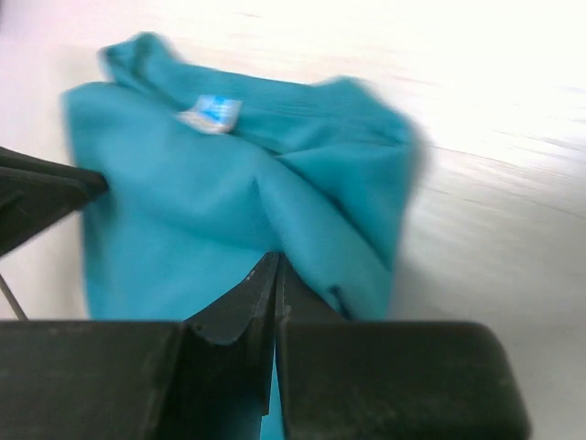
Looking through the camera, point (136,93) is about 8.3 in away.
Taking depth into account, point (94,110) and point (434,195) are 8.4 in apart.
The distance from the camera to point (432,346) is 1.3 in.
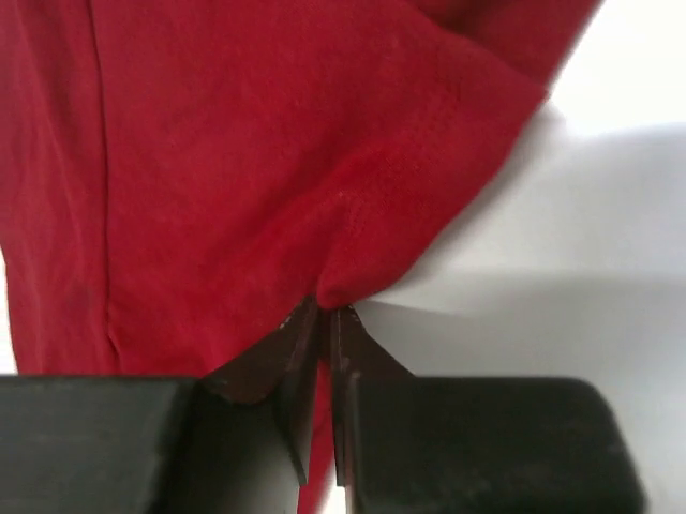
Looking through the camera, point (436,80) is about 4.5 in away.
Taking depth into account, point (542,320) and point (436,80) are 2.9 in apart.
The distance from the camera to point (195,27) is 5.9 in.
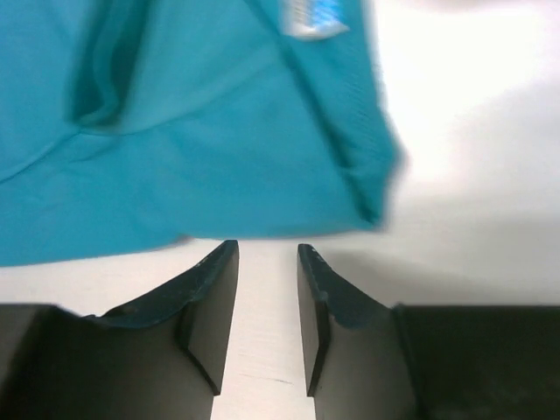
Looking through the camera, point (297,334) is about 7.7 in away.
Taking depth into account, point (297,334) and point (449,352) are 6.8 in apart.
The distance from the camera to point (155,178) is 9.2 in.
